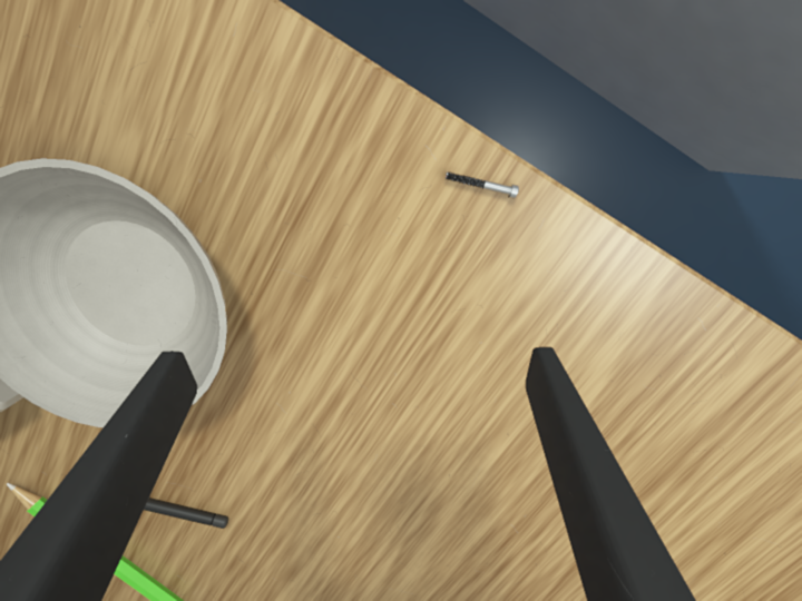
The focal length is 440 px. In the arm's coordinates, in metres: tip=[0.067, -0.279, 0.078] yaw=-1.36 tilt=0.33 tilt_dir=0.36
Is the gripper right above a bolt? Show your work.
Bolt: pixel (483, 184)
Spot straight below the gripper: (393, 249)
Gap right in the picture ≈ 0.039 m
Gap up in the picture ≈ 0.030 m
Picture right, in the arm's axes = (cos(yaw), sin(yaw)) = (cos(-1.36), sin(-1.36)) = (0.209, -0.978)
Picture up, in the arm's axes = (-sin(yaw), cos(yaw)) = (0.978, 0.209)
Move = gap right * picture right + gap up * picture up = 0.039 * (0.209, -0.978) + 0.030 * (0.978, 0.209) = (0.037, -0.032) m
Target = tip + move = (0.067, -0.279) + (0.037, -0.032) = (0.104, -0.311) m
Length of the move = sqrt(0.037^2 + (-0.032)^2) = 0.049 m
Lined up (within 0.02 m)? 0.049 >= 0.02, so no
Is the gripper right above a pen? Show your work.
Pen: pixel (186, 513)
Spot straight below the gripper: (393, 249)
Gap right in the picture ≈ -0.126 m
Gap up in the picture ≈ -0.159 m
Picture right, in the arm's axes = (cos(yaw), sin(yaw)) = (cos(-1.36), sin(-1.36)) = (0.209, -0.978)
Picture up, in the arm's axes = (-sin(yaw), cos(yaw)) = (0.978, 0.209)
Move = gap right * picture right + gap up * picture up = -0.126 * (0.209, -0.978) + (-0.159) * (0.978, 0.209) = (-0.182, 0.090) m
Target = tip + move = (0.067, -0.279) + (-0.182, 0.090) = (-0.115, -0.189) m
Length of the move = sqrt((-0.182)^2 + 0.090^2) = 0.203 m
Lined up (within 0.02 m)? 0.203 >= 0.02, so no
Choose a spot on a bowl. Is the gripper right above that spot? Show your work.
Bowl: pixel (98, 289)
Spot straight below the gripper: (393, 249)
Gap right in the picture ≈ -0.147 m
Gap up in the picture ≈ -0.020 m
Picture right, in the arm's axes = (cos(yaw), sin(yaw)) = (cos(-1.36), sin(-1.36)) = (0.209, -0.978)
Picture up, in the arm's axes = (-sin(yaw), cos(yaw)) = (0.978, 0.209)
Move = gap right * picture right + gap up * picture up = -0.147 * (0.209, -0.978) + (-0.020) * (0.978, 0.209) = (-0.050, 0.140) m
Target = tip + move = (0.067, -0.279) + (-0.050, 0.140) = (0.017, -0.139) m
Length of the move = sqrt((-0.050)^2 + 0.140^2) = 0.149 m
Lined up (within 0.02 m)? 0.149 >= 0.02, so no
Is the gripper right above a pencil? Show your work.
Pencil: pixel (125, 565)
Spot straight below the gripper: (393, 249)
Gap right in the picture ≈ -0.173 m
Gap up in the picture ≈ -0.203 m
Picture right, in the arm's axes = (cos(yaw), sin(yaw)) = (cos(-1.36), sin(-1.36)) = (0.209, -0.978)
Picture up, in the arm's axes = (-sin(yaw), cos(yaw)) = (0.978, 0.209)
Move = gap right * picture right + gap up * picture up = -0.173 * (0.209, -0.978) + (-0.203) * (0.978, 0.209) = (-0.235, 0.127) m
Target = tip + move = (0.067, -0.279) + (-0.235, 0.127) = (-0.168, -0.152) m
Length of the move = sqrt((-0.235)^2 + 0.127^2) = 0.267 m
Lined up (within 0.02 m)? 0.267 >= 0.02, so no
